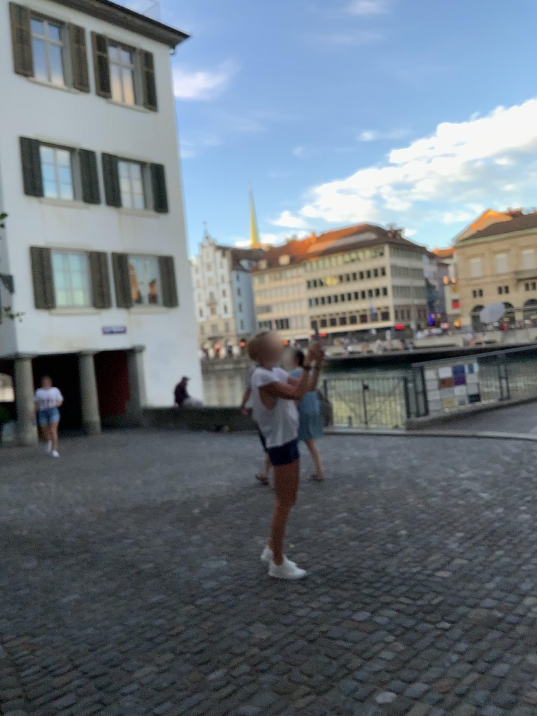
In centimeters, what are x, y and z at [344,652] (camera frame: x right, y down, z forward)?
(37, 147, 294)

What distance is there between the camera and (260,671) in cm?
284

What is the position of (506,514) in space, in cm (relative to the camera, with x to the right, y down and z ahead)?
(197, 136, 498)

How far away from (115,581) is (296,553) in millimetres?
1285

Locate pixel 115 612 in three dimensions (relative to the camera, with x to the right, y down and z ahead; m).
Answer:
(-0.93, 1.60, 3.69)

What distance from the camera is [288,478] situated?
3.94m

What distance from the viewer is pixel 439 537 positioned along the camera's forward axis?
14.8ft

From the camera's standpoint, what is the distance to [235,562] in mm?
4297

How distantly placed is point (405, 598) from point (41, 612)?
2.27m

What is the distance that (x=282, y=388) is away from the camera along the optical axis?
3.84m

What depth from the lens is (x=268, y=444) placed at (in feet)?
13.0

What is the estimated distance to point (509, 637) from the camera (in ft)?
9.71

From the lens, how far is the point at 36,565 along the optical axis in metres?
4.78

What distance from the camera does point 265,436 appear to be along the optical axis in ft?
13.0
